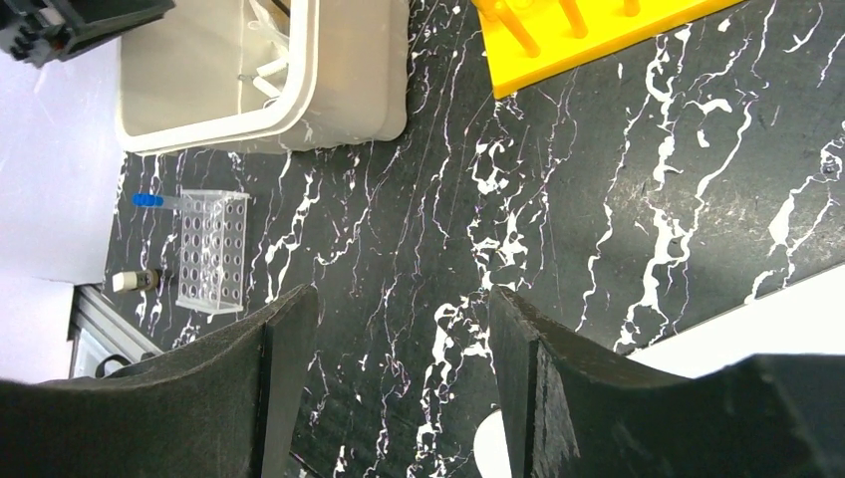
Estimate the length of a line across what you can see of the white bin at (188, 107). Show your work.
Real span ≈ 22.7 cm
Opposite edges: (121, 77), (407, 77)
Span in pixels = 407 - 121 = 286 px
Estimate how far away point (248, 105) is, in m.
0.428
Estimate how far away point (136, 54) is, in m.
0.345
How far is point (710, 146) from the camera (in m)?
0.259
